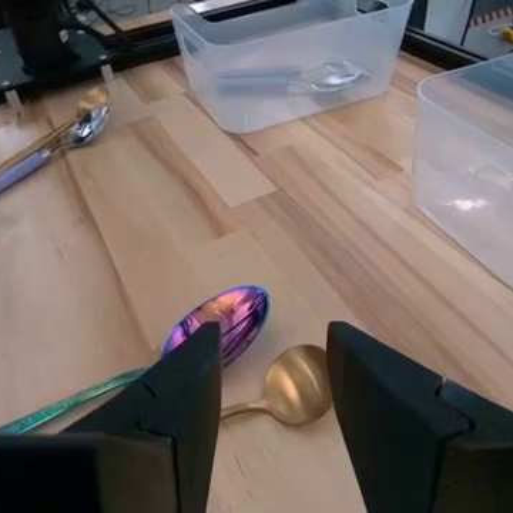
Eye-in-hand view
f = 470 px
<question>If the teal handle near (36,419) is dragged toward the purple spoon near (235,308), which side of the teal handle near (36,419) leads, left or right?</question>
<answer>Right</answer>
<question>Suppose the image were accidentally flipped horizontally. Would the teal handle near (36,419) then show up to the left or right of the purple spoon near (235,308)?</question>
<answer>Right</answer>
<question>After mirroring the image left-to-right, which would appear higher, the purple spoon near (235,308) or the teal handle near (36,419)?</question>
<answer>The purple spoon</answer>
